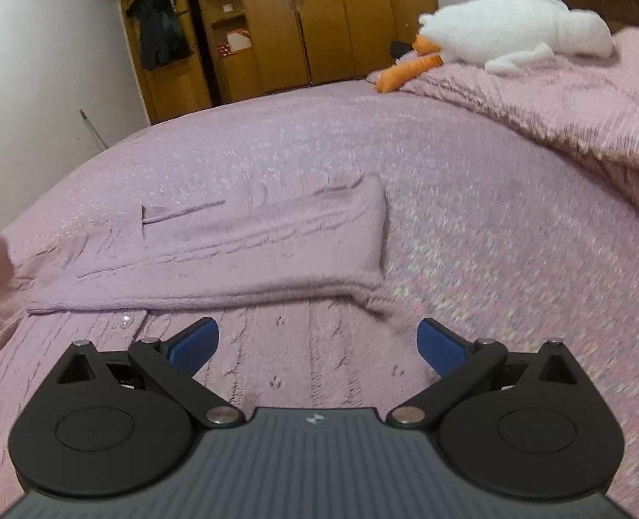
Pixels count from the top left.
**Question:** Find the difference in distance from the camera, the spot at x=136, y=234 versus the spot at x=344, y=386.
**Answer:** 0.170 m

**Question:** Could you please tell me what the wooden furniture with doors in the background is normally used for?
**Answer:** Storing clothes and belongings

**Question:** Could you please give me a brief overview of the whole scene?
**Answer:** A pink knitted garment lies partly folded on a bed with a pale pink, speckled cover. A white plush toy with orange parts rests on bunched pink fabric at the upper right, and wooden cabinets stand behind the bed. Two dark gripper fingers with blue pads reach in from the bottom of the view.

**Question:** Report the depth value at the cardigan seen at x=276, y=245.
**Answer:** 0.259 m

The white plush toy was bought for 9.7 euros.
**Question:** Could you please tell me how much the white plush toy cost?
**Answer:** 9.7 euros

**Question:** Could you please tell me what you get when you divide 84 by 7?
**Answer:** Dividing 84 by 7 gives 12.

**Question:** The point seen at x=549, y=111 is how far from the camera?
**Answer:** 0.380 m

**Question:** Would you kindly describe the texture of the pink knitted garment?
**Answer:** It has a ribbed knit texture with raised vertical lines and small openwork holes.

